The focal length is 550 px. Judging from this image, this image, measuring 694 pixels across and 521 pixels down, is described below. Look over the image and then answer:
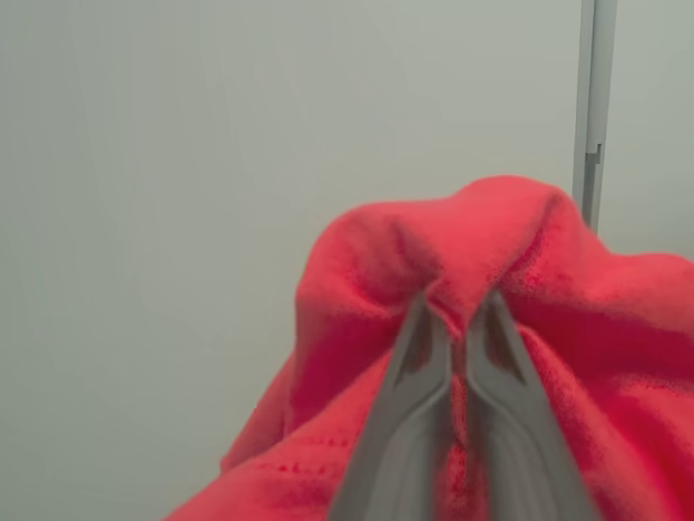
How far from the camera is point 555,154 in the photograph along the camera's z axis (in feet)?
2.720

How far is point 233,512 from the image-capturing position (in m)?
0.083

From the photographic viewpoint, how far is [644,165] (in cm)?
90.8

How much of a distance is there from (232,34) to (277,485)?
611 millimetres

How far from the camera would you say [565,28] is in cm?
76.6

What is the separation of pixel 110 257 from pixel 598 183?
735 millimetres

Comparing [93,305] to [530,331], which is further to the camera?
[93,305]

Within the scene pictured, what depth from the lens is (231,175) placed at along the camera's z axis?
0.662 metres

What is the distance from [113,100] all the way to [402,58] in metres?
0.328

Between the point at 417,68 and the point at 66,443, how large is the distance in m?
0.608

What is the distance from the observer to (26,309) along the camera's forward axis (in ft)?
2.065

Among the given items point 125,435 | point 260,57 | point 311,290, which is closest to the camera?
point 311,290

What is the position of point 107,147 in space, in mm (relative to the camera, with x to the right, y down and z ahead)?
(-236, -114, 611)

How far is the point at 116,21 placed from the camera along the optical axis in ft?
1.901

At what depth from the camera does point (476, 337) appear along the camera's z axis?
80 millimetres

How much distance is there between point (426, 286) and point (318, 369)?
2.6 cm

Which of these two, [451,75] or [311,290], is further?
[451,75]

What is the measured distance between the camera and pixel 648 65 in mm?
838

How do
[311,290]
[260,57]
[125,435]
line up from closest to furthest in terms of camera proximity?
[311,290] → [260,57] → [125,435]

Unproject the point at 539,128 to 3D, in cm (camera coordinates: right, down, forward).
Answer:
(29.5, -20.5, 80.1)

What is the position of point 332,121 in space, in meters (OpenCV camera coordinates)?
(-0.015, -0.170, 0.685)

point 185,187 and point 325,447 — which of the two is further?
point 185,187

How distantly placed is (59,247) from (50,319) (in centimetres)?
8.0
